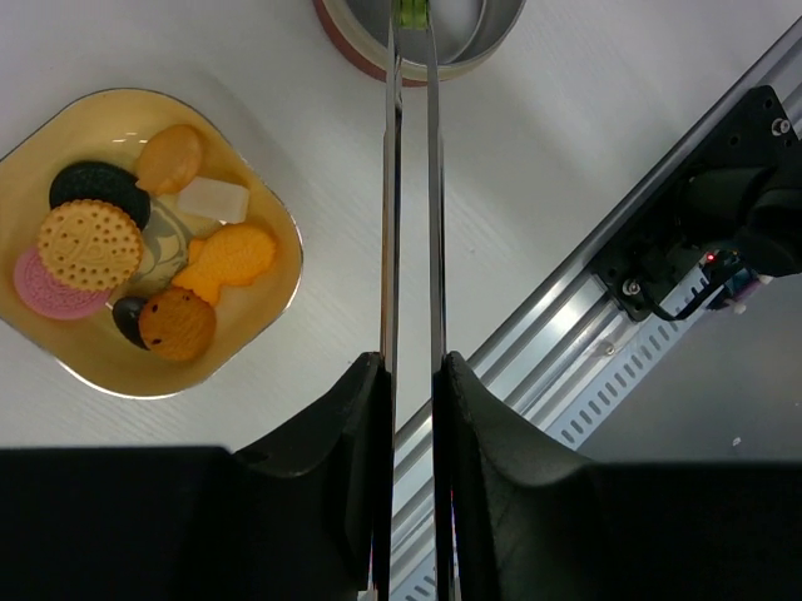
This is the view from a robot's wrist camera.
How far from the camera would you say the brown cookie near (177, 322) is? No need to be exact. 28 centimeters
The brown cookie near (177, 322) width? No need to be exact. 4 centimeters
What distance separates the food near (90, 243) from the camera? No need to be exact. 25 centimeters
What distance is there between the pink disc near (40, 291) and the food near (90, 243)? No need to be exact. 4 centimeters
